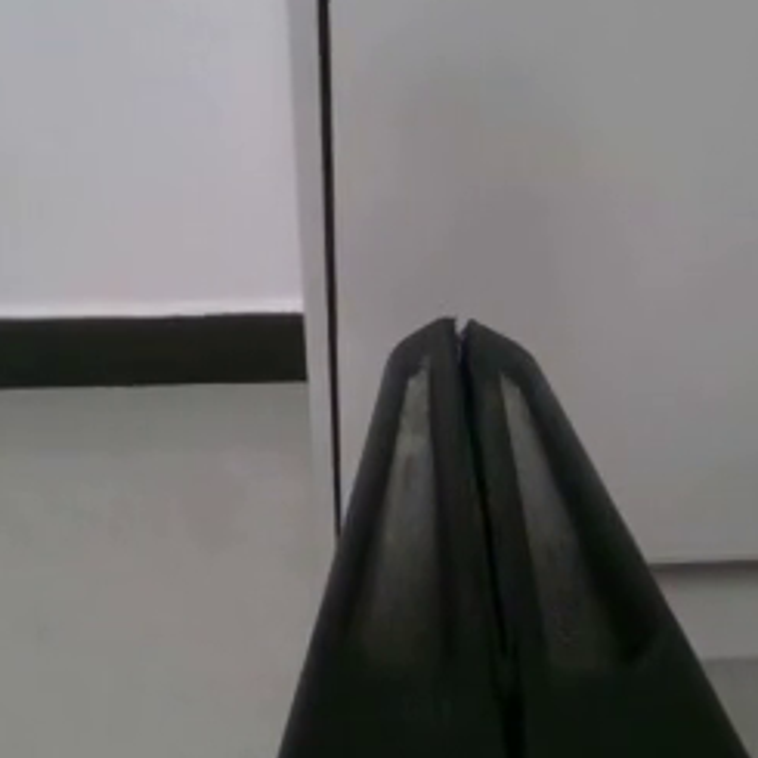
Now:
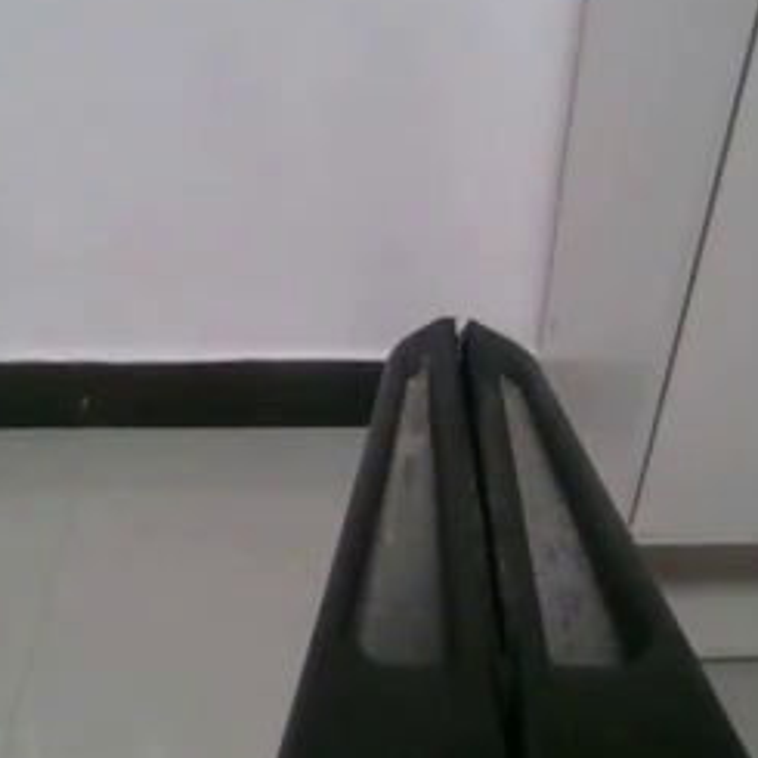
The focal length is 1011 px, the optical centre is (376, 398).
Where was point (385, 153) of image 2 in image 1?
[86, 75]
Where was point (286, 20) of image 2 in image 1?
out of view
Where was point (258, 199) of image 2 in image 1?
out of view
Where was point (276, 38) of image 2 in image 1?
out of view
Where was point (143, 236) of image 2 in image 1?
out of view
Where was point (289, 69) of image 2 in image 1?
out of view
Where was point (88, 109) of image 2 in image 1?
out of view
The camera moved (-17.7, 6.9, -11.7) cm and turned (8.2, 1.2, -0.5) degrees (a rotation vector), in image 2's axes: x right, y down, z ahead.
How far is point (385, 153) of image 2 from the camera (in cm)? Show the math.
In image 1: (86, 75)
Lens distortion: small
Without the rotation = (86, 75) rotated by (-8.2, -1.2, 0.5) degrees = (75, 225)
Shift in x = 75 - 385 = -310 px
Pixels from centre = 75 - 376 = -301 px
Depth = (focal length * move right - pixels from centre * move ahead) / shift = (1011 * (-17.7) - (-301) * (-11.7)) / (-310) = (-17894.7 - 3521.7) / (-310) = -21416.4 / (-310) = 69.1 cm
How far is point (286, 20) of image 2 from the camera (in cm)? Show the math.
In image 1: out of view, so can't triangulate
Depth ≈ 63.5 cm
